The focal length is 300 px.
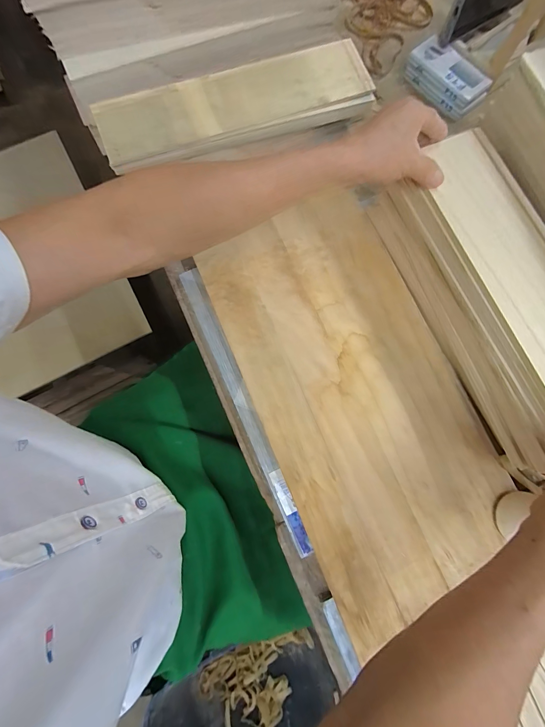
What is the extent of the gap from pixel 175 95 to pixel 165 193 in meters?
0.267

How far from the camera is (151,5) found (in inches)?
14.08

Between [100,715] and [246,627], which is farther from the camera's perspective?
[246,627]

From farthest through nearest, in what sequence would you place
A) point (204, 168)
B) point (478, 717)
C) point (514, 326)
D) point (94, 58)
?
point (94, 58)
point (514, 326)
point (204, 168)
point (478, 717)

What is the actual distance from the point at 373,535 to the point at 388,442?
0.109 m

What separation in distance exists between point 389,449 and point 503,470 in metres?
0.143

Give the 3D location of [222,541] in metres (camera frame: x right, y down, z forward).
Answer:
(-0.065, 0.234, 0.394)

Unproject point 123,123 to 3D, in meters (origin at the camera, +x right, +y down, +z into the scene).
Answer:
(-0.199, -0.320, 0.401)

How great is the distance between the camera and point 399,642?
21.7 cm

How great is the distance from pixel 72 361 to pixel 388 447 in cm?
71.5

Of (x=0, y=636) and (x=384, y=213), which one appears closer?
(x=0, y=636)

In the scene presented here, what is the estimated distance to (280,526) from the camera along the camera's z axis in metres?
0.370

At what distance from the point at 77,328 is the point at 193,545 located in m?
0.578

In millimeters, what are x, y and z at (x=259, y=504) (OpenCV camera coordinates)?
(-20, 220, 469)

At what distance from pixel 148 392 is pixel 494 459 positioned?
1.554 ft

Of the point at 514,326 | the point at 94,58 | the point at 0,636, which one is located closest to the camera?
the point at 0,636

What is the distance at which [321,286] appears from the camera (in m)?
0.412

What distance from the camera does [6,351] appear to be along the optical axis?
26.01 inches

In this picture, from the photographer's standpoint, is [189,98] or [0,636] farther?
[189,98]

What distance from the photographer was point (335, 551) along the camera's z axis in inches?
13.68

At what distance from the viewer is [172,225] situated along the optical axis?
0.851 feet

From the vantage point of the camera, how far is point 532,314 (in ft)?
0.999

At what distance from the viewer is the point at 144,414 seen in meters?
0.427
